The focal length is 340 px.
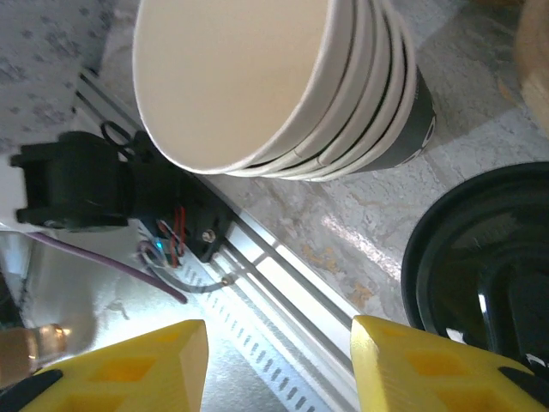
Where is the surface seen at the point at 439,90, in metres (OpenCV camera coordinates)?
(0.111, -0.078, 0.225)

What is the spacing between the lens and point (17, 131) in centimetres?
53.2

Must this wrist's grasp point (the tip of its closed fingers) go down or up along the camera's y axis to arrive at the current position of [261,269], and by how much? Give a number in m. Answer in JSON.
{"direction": "down", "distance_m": 0.026}

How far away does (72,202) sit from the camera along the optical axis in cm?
27.4

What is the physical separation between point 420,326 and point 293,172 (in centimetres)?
7.6

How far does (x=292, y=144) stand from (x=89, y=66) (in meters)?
0.593

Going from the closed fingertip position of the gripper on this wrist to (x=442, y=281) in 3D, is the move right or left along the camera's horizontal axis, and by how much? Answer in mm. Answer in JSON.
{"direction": "right", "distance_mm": 57}

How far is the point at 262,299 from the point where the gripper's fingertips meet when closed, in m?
0.240

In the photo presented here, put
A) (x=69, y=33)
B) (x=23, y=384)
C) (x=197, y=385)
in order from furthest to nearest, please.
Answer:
(x=69, y=33), (x=197, y=385), (x=23, y=384)

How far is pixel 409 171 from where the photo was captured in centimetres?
23.9

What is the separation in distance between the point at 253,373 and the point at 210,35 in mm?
317

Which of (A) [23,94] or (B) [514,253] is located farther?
(A) [23,94]

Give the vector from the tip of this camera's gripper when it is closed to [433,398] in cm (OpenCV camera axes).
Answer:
(2.5, -0.4, -3.9)

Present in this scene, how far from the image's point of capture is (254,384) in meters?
0.340

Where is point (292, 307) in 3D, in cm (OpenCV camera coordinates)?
(1.5, 9.3, 30.6)

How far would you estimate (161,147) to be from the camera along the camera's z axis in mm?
119

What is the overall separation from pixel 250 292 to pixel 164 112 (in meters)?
0.244

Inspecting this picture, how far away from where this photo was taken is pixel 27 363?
552mm

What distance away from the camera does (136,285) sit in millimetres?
464

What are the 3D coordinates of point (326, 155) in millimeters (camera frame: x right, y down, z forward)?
(18, -18, 117)

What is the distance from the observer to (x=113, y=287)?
1.650 feet

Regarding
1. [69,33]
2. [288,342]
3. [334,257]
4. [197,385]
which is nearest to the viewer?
[197,385]

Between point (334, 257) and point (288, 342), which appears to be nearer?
point (334, 257)

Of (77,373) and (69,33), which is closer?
(77,373)

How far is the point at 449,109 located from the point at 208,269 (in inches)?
10.96

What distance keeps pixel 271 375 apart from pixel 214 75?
0.958 ft

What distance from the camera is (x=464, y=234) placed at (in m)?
0.111
